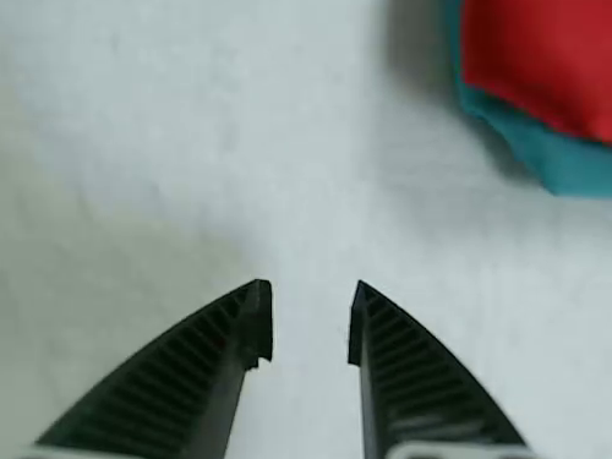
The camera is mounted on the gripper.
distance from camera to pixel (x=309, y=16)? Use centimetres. 18.3 centimetres or so.
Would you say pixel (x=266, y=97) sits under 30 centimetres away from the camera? Yes
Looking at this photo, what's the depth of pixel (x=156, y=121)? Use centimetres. Roughly 17.5 centimetres.
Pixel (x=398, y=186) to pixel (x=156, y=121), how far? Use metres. ~0.080 metres
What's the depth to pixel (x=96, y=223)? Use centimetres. Somewhere near 16.9 centimetres.
